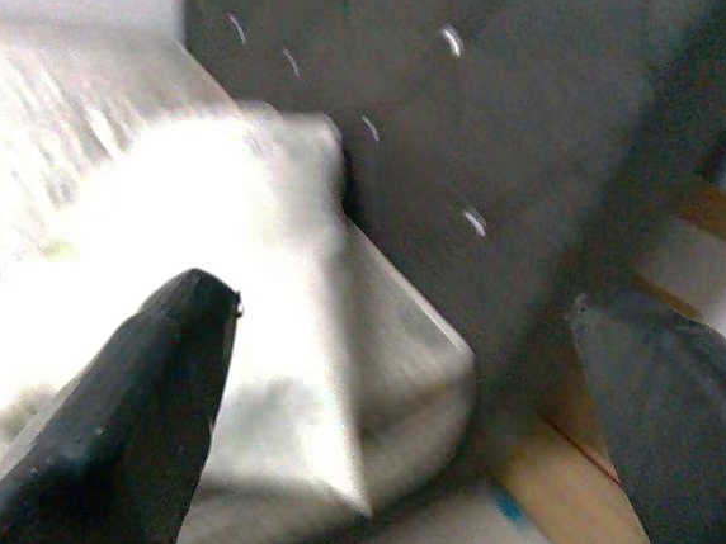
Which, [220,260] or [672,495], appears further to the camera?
[220,260]

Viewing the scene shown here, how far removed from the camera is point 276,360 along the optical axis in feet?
1.449

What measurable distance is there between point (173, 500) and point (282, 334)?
0.382 m

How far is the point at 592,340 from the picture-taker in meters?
0.097

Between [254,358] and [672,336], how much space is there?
39.5cm

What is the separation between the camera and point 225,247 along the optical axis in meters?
0.505

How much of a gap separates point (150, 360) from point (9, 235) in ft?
2.573

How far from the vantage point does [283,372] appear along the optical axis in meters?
0.441

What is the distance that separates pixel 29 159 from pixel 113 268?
54.8cm

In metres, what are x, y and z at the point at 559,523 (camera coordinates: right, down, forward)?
(0.344, 0.443, 0.905)

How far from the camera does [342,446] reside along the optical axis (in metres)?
0.444

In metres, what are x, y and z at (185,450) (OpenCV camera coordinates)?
(-0.026, 0.026, 0.076)

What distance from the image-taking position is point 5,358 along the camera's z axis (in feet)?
1.441

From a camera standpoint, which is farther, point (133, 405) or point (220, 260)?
point (220, 260)

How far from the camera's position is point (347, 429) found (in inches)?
17.47

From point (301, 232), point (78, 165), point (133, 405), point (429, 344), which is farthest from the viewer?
point (78, 165)

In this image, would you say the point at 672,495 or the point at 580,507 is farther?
the point at 580,507

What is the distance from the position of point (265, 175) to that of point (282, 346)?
0.847 ft

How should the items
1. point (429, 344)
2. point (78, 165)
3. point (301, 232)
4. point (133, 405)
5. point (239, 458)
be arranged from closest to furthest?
point (133, 405) → point (239, 458) → point (301, 232) → point (429, 344) → point (78, 165)

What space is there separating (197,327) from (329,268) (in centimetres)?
46.0

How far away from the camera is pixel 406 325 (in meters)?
0.718

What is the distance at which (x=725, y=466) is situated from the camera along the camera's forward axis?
63mm

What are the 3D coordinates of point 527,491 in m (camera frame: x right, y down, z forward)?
(0.300, 0.403, 0.944)
